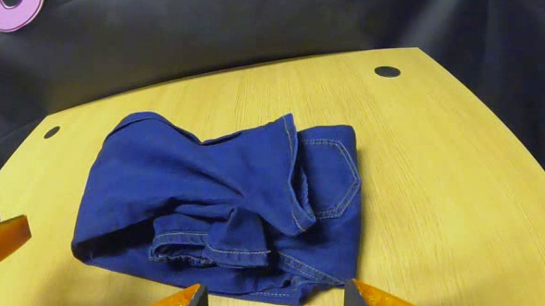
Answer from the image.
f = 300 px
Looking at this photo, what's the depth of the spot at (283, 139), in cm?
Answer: It's about 33.5 centimetres away.
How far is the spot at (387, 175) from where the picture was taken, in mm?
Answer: Somewhere near 364 millimetres.
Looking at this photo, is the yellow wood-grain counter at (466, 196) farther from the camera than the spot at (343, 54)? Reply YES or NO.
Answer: NO
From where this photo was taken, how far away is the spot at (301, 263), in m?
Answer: It's roughly 0.254 metres from the lens.
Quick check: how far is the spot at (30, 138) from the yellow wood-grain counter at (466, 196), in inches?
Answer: About 42.2 inches, straight-line.
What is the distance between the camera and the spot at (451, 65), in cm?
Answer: 71.1 centimetres.
